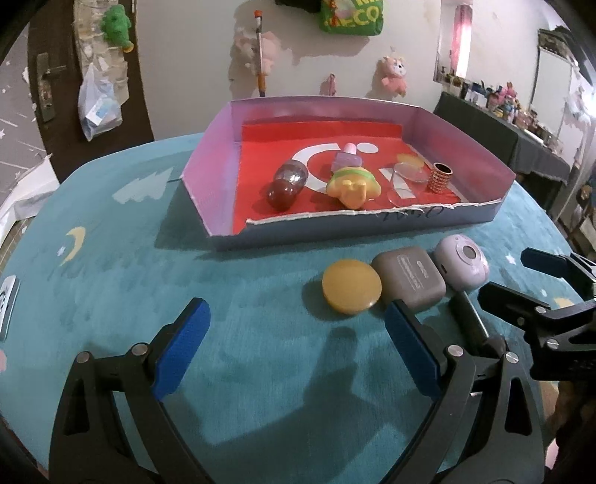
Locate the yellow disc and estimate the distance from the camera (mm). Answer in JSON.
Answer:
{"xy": [351, 285], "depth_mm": 135}

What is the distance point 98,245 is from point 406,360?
0.903 ft

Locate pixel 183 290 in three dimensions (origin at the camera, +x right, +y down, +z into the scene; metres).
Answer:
(-0.080, 0.038, 0.147)

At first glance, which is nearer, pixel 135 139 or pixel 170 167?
pixel 170 167

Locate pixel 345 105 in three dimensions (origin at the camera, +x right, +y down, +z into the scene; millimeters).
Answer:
(74, -198, 298)

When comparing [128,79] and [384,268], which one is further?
[128,79]

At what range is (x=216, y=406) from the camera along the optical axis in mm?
96

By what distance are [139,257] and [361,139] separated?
327mm

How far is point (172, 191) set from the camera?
0.233 m

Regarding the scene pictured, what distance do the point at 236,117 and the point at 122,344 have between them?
305 millimetres

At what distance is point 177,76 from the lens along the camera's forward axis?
2.920 feet

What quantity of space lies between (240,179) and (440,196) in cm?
23.0

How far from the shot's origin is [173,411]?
8.9cm

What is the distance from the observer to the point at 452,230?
191 millimetres

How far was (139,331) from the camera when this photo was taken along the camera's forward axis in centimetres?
12.2

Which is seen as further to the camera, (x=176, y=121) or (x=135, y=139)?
(x=176, y=121)

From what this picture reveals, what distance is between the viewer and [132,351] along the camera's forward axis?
0.203ft

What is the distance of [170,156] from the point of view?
300 mm
